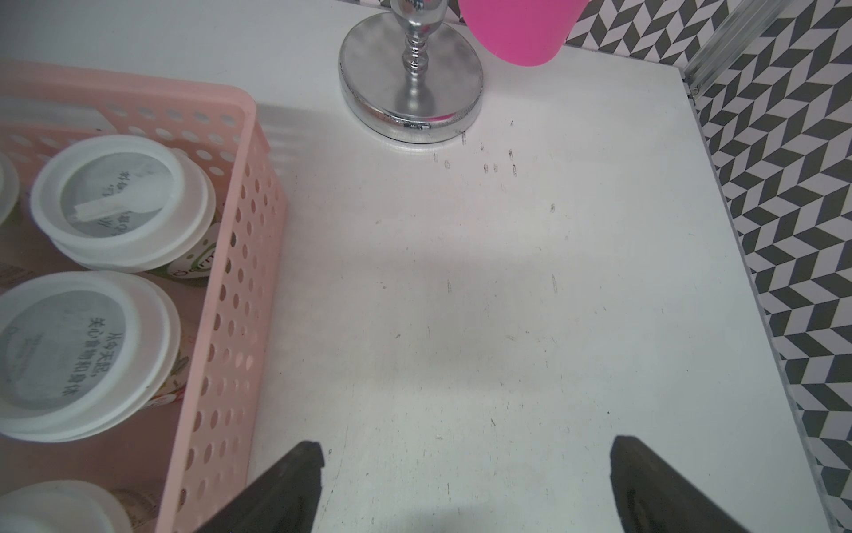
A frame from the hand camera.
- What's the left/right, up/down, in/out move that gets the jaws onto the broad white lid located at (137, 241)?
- left: 16.2 cm, then up: 3.6 cm, then forward: 7.9 cm
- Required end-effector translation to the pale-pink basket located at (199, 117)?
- left: 16.0 cm, then up: 8.9 cm, then forward: 14.5 cm
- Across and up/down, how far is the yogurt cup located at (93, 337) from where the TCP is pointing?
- left: 17.5 cm, then up: 0.0 cm
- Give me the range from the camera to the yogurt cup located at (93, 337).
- 14.3 cm
